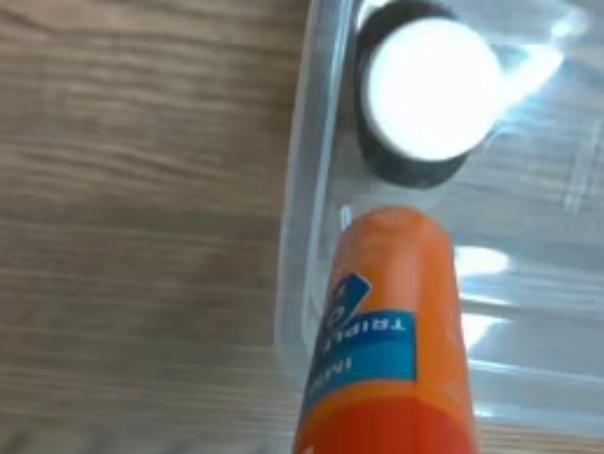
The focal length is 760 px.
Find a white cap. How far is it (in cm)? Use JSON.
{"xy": [429, 94], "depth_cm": 16.1}
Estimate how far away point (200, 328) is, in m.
0.290
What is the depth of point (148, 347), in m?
0.290
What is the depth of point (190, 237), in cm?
28.0
